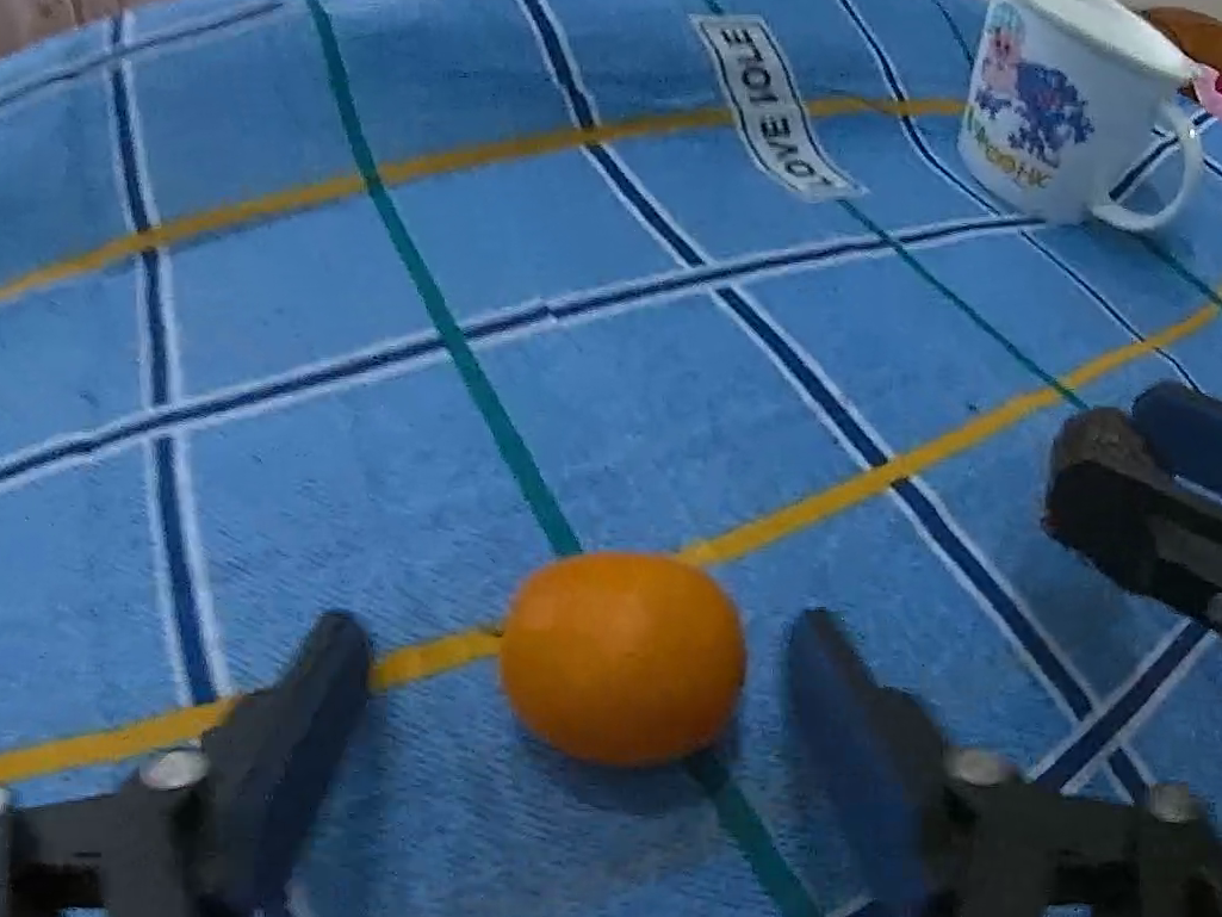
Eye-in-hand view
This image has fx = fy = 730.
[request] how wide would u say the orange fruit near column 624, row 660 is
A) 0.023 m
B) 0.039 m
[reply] B)
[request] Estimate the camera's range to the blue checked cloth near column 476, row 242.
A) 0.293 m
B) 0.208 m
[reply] B)
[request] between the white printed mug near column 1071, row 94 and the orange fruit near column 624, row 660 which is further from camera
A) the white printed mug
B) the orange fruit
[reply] A)
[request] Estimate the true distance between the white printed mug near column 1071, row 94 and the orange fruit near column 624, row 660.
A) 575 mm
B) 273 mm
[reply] B)
